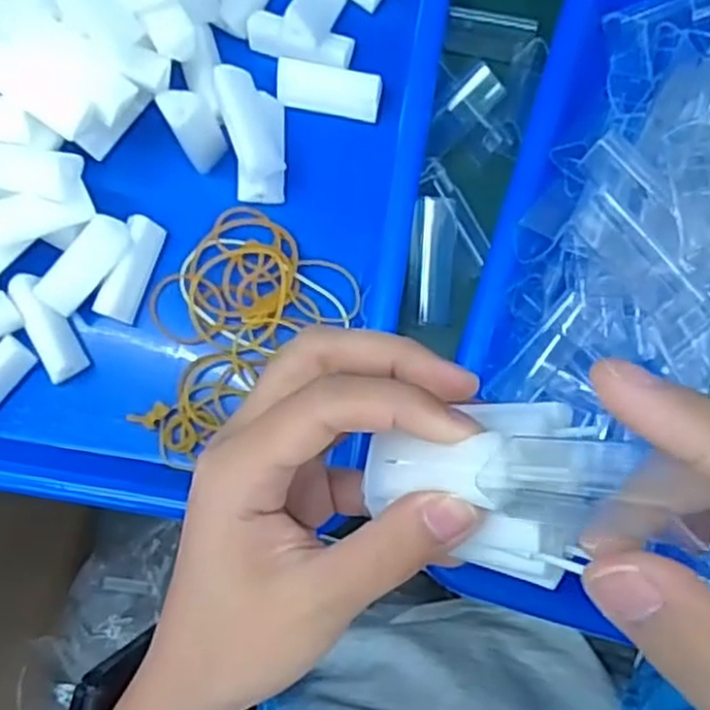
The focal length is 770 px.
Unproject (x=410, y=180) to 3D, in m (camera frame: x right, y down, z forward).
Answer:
(0.025, -0.071, 0.330)

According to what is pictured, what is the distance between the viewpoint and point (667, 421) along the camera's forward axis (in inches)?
5.41

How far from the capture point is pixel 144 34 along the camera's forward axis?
0.332 meters

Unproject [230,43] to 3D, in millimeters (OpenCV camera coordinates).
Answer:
(-55, -141, 372)

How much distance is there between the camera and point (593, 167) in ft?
1.028

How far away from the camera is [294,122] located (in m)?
0.362

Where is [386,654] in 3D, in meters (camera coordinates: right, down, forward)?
(0.019, 0.171, 0.426)

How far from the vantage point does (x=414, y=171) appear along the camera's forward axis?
0.330m

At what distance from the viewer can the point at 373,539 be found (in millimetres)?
203

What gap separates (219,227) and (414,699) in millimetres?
260

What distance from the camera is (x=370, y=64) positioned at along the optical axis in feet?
1.210

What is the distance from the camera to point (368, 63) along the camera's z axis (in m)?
0.369

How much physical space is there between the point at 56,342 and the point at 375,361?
0.176 metres

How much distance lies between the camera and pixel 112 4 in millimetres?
325
